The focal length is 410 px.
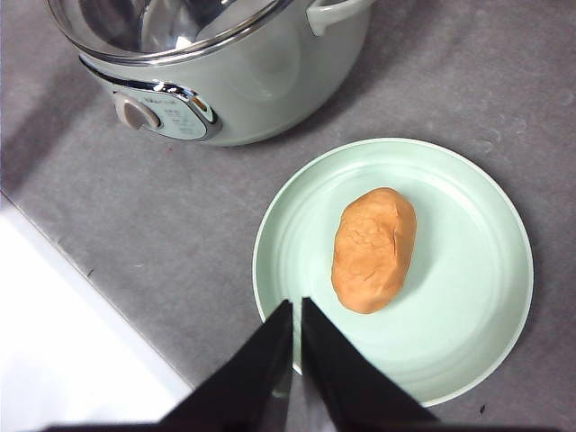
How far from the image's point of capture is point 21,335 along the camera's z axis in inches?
15.28

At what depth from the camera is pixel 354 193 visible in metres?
0.341

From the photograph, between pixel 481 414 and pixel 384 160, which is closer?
pixel 481 414

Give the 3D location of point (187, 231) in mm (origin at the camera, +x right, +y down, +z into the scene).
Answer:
(-100, 16, 376)

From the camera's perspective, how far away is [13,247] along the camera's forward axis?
0.422 m

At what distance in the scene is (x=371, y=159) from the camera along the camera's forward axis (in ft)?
1.106

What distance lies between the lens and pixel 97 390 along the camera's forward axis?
0.352 meters

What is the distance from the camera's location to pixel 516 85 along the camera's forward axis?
34.1cm

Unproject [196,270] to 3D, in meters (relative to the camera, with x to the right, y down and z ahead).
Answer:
(-0.088, 0.050, 0.363)

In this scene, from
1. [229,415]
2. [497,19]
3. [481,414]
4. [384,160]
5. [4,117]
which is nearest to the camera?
[229,415]

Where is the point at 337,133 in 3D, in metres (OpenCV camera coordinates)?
(0.038, -0.074, 0.369)

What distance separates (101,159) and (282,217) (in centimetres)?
22.0

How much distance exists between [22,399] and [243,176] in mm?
284

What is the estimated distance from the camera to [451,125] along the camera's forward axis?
0.345 meters

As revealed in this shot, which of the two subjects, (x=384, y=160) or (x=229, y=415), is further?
(x=384, y=160)

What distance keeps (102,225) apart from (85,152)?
90 mm

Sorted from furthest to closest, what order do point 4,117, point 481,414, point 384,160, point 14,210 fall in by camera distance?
point 4,117, point 14,210, point 384,160, point 481,414

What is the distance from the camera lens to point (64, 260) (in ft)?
1.315

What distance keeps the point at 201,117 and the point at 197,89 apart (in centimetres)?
2.7

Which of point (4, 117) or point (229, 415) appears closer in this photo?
point (229, 415)

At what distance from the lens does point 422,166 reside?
12.85 inches

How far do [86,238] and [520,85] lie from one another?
41.8 centimetres

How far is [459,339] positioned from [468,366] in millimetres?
20
